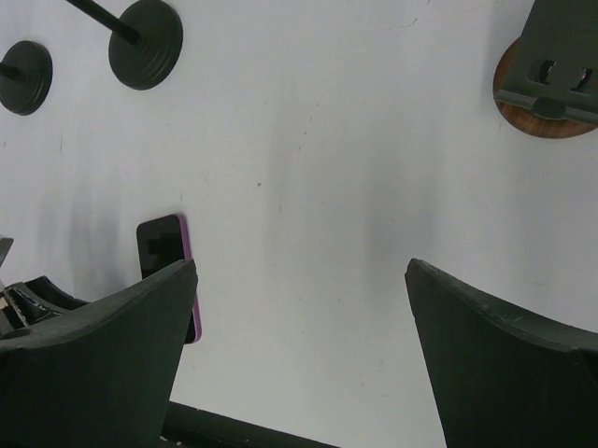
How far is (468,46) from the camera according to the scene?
1.017 ft

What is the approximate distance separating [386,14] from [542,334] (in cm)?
34.8

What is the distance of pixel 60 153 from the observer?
20.42 inches

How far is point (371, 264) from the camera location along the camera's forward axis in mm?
332

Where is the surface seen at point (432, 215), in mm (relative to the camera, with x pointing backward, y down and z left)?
(-314, -10, -111)

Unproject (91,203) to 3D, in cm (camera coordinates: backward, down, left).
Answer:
(-48.6, -3.2, 28.5)

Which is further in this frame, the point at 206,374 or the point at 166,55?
the point at 166,55

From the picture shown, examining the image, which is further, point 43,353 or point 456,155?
point 456,155

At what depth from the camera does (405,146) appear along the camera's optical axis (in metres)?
0.326

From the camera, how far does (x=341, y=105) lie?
13.90 inches

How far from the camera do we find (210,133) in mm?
414

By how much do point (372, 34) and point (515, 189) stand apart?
0.633 feet

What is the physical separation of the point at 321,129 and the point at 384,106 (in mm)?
63

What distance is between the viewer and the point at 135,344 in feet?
0.321

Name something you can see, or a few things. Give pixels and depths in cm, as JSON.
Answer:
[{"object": "wooden-based phone stand", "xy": [547, 85], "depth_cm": 23.2}]

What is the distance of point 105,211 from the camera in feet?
1.558

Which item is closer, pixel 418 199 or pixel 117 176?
pixel 418 199

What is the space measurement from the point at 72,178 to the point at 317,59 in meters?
0.377
